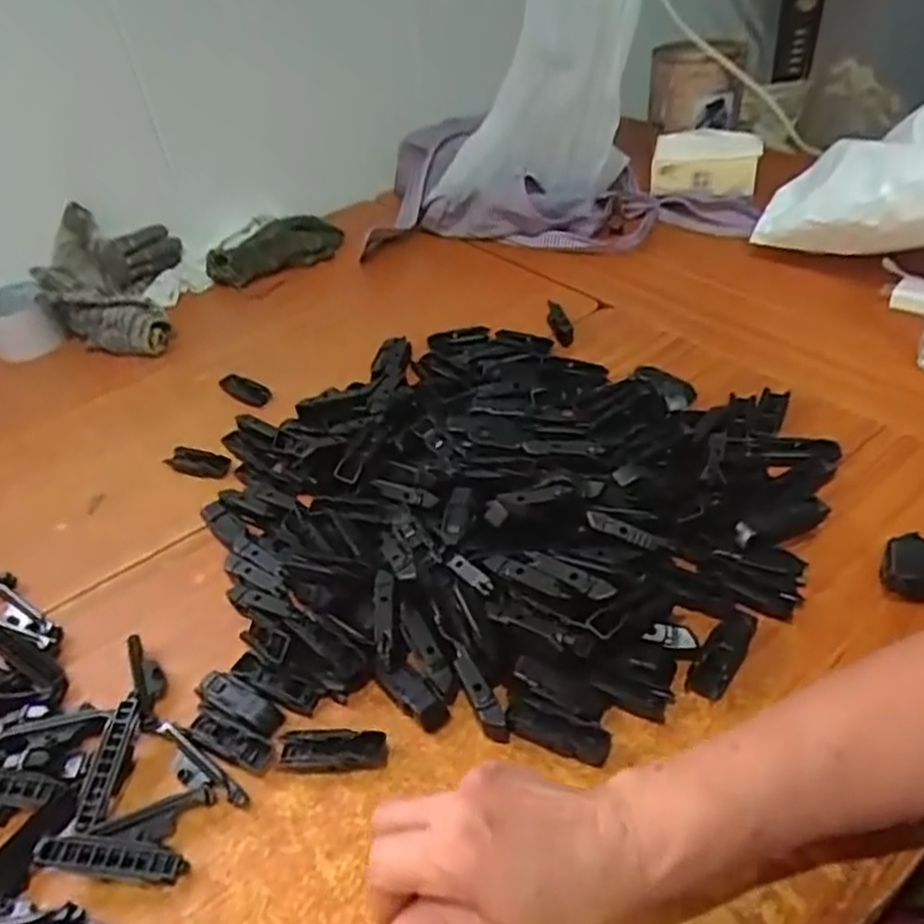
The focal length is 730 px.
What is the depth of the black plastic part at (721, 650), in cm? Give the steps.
Opposite edges: (746, 612), (697, 694)
Real size ≈ 6.0 cm
Size in the image = √((746 - 697)² + (694 - 612)²) = 96 px
Distance = focal length × real size / size in the image = 730 × 6.0 / 96 = 45.6 cm
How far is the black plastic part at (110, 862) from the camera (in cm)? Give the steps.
Opposite edges: (34, 851), (189, 865)
Real size ≈ 8.5 cm
Size in the image = √((189 - 34)² + (865 - 851)²) = 156 px
Distance = focal length × real size / size in the image = 730 × 8.5 / 156 = 39.8 cm
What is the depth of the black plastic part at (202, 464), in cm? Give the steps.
Opposite edges: (164, 460), (227, 474)
Real size ≈ 5.9 cm
Size in the image = √((227 - 164)² + (474 - 460)²) = 65 px
Distance = focal length × real size / size in the image = 730 × 5.9 / 65 = 66.3 cm
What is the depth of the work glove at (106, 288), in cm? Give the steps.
Opposite edges: (30, 272), (164, 309)
Real size ≈ 16.4 cm
Size in the image = √((164 - 30)² + (309 - 272)²) = 139 px
Distance = focal length × real size / size in the image = 730 × 16.4 / 139 = 86.1 cm
